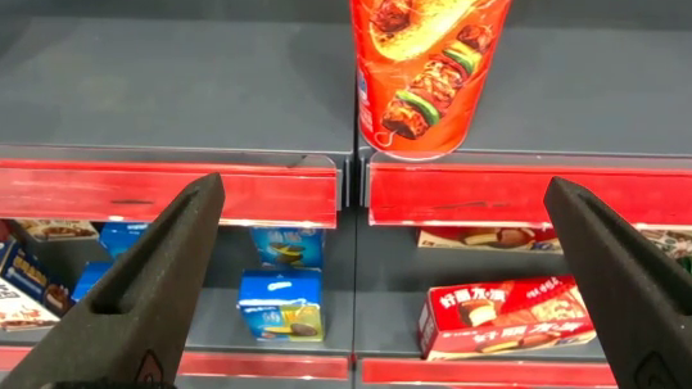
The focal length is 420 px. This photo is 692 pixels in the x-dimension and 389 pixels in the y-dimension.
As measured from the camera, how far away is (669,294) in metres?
0.082

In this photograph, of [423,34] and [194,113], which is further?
[194,113]

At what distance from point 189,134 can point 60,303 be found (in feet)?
1.550

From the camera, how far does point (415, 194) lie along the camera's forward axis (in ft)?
0.820

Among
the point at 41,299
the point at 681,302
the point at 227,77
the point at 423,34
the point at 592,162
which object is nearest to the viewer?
the point at 681,302

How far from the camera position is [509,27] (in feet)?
1.042

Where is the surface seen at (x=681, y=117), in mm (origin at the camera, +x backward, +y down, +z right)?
(-257, -49, 212)

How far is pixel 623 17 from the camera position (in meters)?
0.323

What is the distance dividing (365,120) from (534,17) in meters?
0.189

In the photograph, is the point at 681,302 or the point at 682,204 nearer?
the point at 681,302

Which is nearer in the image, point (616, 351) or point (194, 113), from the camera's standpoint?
point (616, 351)

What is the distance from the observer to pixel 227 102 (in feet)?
0.914

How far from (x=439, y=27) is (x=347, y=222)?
509 millimetres

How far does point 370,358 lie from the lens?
0.562 m

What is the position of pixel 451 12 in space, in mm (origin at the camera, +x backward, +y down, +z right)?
(-179, -78, 45)

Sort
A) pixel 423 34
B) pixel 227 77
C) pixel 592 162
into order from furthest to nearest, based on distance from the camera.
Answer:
pixel 227 77, pixel 592 162, pixel 423 34

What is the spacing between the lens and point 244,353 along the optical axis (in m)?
0.568

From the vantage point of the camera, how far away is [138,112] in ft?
0.898

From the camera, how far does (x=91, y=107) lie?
27.8 centimetres

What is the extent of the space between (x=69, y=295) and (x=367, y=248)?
1.422 ft

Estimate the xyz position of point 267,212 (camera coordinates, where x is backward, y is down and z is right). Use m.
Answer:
(-0.263, 0.011, -0.049)

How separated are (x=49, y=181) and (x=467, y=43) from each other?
9.94 inches

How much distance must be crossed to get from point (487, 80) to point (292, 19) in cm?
16.1
